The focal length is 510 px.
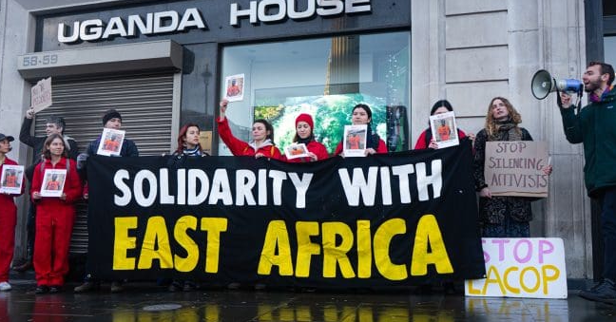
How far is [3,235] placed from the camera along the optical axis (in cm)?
684

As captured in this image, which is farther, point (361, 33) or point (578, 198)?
point (361, 33)

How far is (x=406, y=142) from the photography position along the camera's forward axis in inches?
289

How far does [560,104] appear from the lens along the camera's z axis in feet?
17.3

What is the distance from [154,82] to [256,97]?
171cm

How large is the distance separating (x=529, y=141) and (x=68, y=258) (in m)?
6.09

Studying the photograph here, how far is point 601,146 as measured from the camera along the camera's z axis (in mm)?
5046

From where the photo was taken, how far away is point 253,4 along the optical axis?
8.15m

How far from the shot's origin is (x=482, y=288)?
17.6 feet

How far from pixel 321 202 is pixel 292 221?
40 cm

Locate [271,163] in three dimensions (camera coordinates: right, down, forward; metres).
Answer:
(-0.43, 0.03, 6.03)

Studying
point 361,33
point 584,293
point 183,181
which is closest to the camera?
point 584,293

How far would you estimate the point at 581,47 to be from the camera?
21.3ft

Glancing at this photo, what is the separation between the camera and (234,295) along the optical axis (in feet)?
18.5

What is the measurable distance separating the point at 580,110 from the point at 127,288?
5722 mm

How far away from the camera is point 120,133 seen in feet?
21.7

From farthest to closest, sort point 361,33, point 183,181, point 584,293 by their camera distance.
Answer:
point 361,33 > point 183,181 > point 584,293

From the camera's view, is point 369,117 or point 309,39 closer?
point 369,117

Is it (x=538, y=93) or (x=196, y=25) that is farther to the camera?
(x=196, y=25)

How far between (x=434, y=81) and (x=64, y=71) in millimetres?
6190

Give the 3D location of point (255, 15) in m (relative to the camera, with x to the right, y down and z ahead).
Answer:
(-0.82, -2.28, 8.11)

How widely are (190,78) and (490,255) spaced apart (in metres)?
5.32

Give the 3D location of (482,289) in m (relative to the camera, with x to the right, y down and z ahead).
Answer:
(1.83, 1.35, 5.36)
